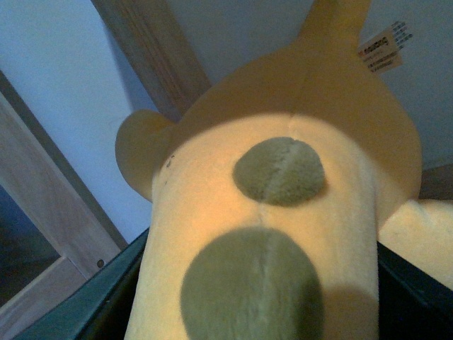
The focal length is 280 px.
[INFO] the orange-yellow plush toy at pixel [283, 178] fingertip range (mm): 43
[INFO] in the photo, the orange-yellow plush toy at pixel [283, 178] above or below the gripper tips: above
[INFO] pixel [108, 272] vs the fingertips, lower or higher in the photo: lower
